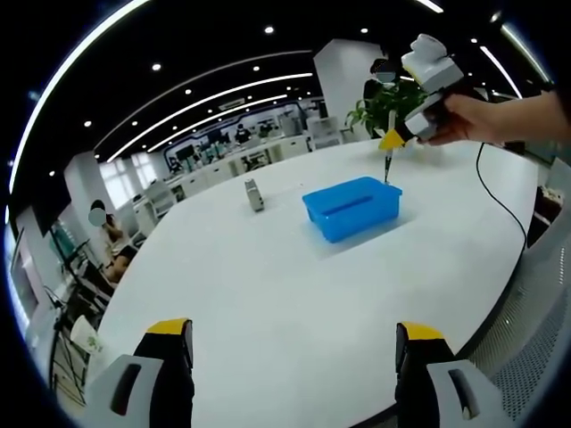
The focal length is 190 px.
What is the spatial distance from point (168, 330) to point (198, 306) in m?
0.216

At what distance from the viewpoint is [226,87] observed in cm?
337.0

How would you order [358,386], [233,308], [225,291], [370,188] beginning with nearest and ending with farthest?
1. [358,386]
2. [233,308]
3. [225,291]
4. [370,188]

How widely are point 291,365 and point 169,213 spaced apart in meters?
0.987

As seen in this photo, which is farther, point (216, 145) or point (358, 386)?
point (216, 145)

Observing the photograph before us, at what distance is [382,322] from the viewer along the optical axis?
0.175m

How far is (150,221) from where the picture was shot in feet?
7.783

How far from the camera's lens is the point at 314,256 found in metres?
0.300

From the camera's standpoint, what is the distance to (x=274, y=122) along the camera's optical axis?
4.767 m

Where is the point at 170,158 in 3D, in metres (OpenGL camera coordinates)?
(-3.880, 2.285, -4.558)

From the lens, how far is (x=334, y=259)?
283 mm

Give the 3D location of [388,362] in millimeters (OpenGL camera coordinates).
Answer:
(90, -127, -135)

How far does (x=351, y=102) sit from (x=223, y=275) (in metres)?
3.451

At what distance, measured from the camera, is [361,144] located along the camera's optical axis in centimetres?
102.3

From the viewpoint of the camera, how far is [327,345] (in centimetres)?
17.2

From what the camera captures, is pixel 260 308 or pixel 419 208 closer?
pixel 260 308

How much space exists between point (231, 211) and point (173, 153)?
582.5 centimetres

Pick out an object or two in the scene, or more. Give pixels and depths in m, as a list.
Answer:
- blue rectangular plastic container (358, 222): 0.307 m
- slim metal tweezers (388, 165): 0.265 m
